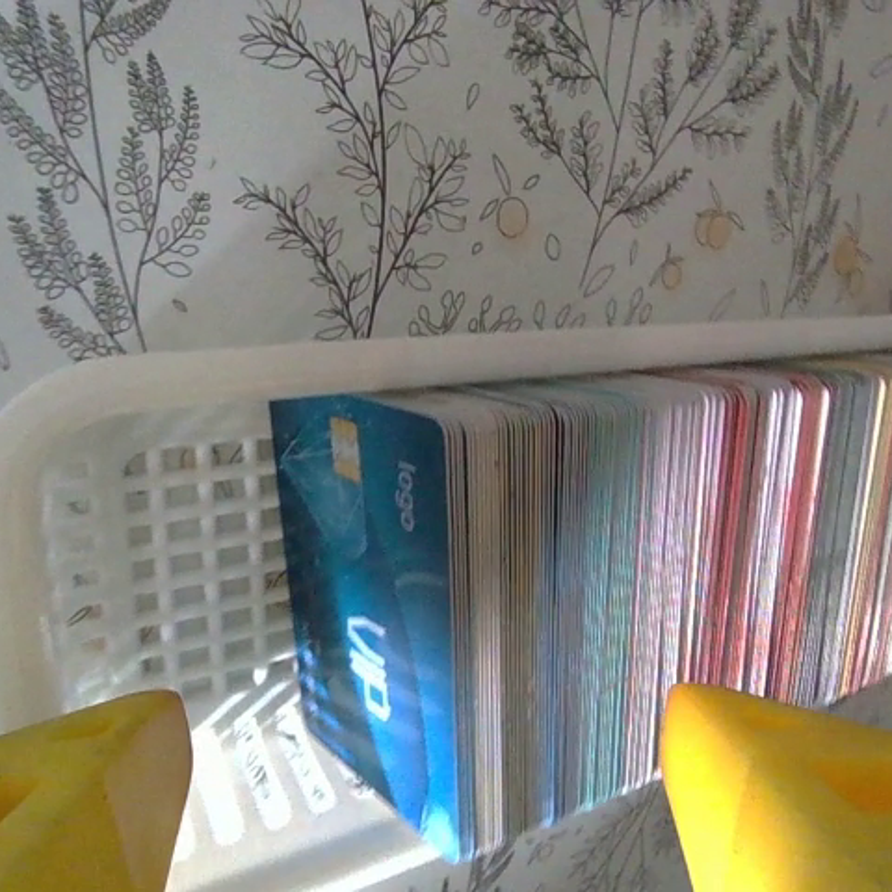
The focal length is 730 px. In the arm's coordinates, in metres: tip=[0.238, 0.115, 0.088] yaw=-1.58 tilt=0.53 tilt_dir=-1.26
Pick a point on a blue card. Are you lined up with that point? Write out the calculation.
Blue card: at (378, 595)
Spot straight below the gripper: (255, 534)
Gap right in the picture ≈ 0.012 m
Gap up in the picture ≈ -0.002 m
Picture right, in the arm's axes = (cos(yaw), sin(yaw)) = (cos(-1.58), sin(-1.58)) = (-0.009, -1.000)
Picture up, in the arm's axes = (-sin(yaw), cos(yaw)) = (1.000, -0.009)
Move = gap right * picture right + gap up * picture up = 0.012 * (-0.009, -1.000) + (-0.002) * (1.000, -0.009) = (-0.002, -0.012) m
New position = tip + move = (0.238, 0.115) + (-0.002, -0.012) = (0.236, 0.103) m
Distance to move = sqrt((-0.002)^2 + (-0.012)^2) = 0.012 m
Lined up (within 0.02 m)? 0.012 < 0.02, so yes
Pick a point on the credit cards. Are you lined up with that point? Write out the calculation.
Credit cards: at (655, 558)
Spot straight below the gripper: (255, 534)
Gap right in the picture ≈ 0.059 m
Gap up in the picture ≈ 0.002 m
Picture right, in the arm's axes = (cos(yaw), sin(yaw)) = (cos(-1.58), sin(-1.58)) = (-0.009, -1.000)
Picture up, in the arm's axes = (-sin(yaw), cos(yaw)) = (1.000, -0.009)
Move = gap right * picture right + gap up * picture up = 0.059 * (-0.009, -1.000) + 0.002 * (1.000, -0.009) = (0.001, -0.059) m
New position = tip + move = (0.238, 0.115) + (0.001, -0.059) = (0.239, 0.056) m
Distance to move = sqrt(0.001^2 + (-0.059)^2) = 0.059 m
Lined up (within 0.02 m)? 0.059 >= 0.02, so no
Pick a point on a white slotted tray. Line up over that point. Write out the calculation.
White slotted tray: at (116, 539)
Spot straight below the gripper: (255, 534)
Gap right in the picture ≈ -0.027 m
Gap up in the picture ≈ 0.004 m
Picture right, in the arm's axes = (cos(yaw), sin(yaw)) = (cos(-1.58), sin(-1.58)) = (-0.009, -1.000)
Picture up, in the arm's axes = (-sin(yaw), cos(yaw)) = (1.000, -0.009)
Move = gap right * picture right + gap up * picture up = -0.027 * (-0.009, -1.000) + 0.004 * (1.000, -0.009) = (0.004, 0.027) m
New position = tip + move = (0.238, 0.115) + (0.004, 0.027) = (0.242, 0.142) m
Distance to move = sqrt(0.004^2 + 0.027^2) = 0.027 m
Lined up to begin with (within 0.02 m)? 0.027 >= 0.02, so no
